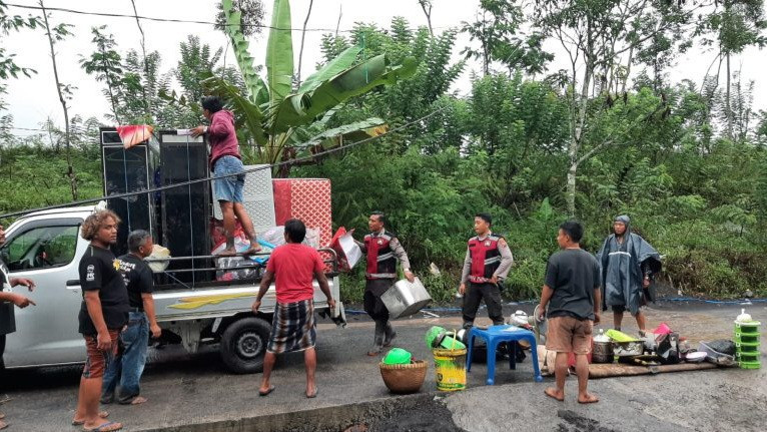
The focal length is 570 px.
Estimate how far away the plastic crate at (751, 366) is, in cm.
642.6
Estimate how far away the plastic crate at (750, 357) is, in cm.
642.6
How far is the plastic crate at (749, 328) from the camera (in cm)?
628.1
